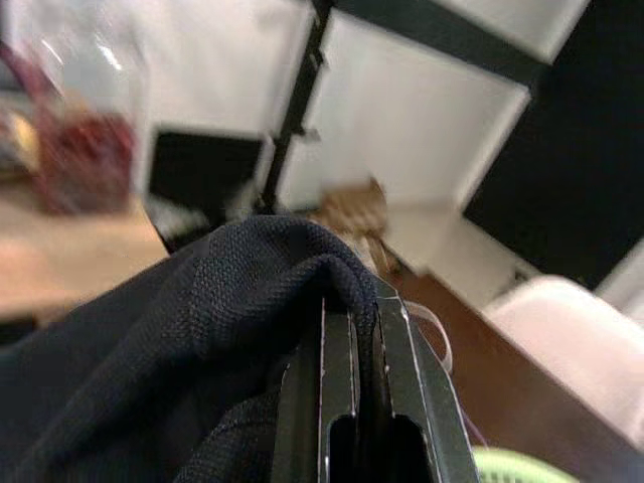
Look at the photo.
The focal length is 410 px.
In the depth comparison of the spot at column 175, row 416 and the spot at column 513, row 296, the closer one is the spot at column 175, row 416.
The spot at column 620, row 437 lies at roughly 623 millimeters from the camera.
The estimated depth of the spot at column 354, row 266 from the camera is 90 millimeters.
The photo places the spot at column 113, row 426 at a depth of 91 millimeters.
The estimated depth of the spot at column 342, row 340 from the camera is 76 millimeters.
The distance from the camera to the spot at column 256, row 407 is 80 millimeters.
